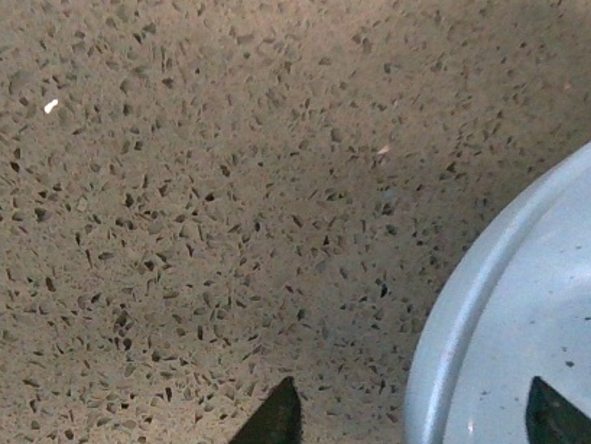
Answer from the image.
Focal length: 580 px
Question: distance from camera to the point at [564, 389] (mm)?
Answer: roughly 134 mm

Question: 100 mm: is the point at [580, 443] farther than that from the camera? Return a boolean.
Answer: false

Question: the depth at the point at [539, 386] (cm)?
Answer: roughly 9 cm

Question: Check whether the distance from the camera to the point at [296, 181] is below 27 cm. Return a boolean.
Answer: true

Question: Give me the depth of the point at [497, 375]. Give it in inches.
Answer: roughly 5 in

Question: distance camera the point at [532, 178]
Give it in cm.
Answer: roughly 14 cm

